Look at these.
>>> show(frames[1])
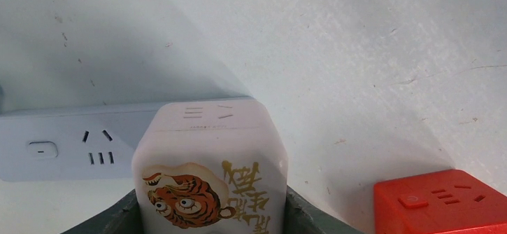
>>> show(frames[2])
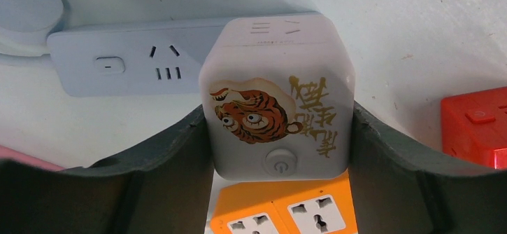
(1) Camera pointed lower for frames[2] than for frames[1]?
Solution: yes
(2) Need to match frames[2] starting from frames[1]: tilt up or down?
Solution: down
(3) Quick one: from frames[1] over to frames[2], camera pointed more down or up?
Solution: down
